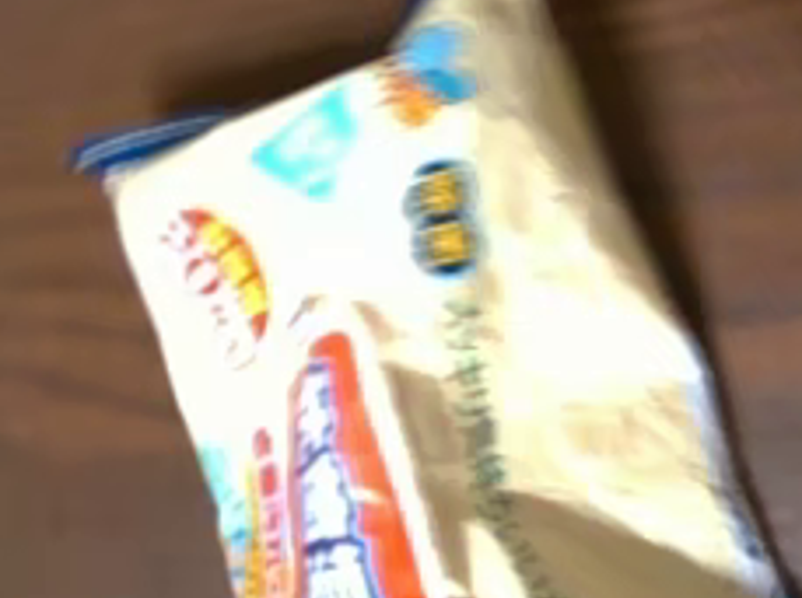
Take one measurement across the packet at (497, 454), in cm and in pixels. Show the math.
Actual size ~ 9.9 cm
Endpoints: (226, 552), (704, 381)
Apparent size = sqrt((704 - 226)**2 + (552 - 381)**2) = 508 px
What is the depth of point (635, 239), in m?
0.208
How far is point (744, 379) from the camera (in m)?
0.220
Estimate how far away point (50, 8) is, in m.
0.304
